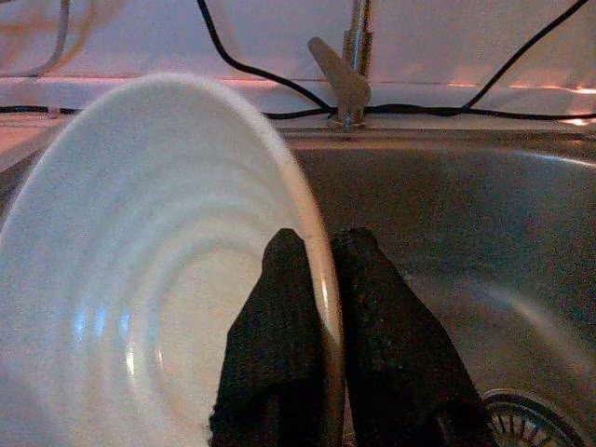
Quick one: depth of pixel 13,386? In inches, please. 5.8 inches
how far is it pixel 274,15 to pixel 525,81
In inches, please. 12.1 inches
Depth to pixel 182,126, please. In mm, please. 127 millimeters
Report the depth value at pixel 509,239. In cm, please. 38.1 centimeters
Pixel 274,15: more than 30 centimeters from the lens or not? yes
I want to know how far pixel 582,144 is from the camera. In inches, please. 14.3 inches
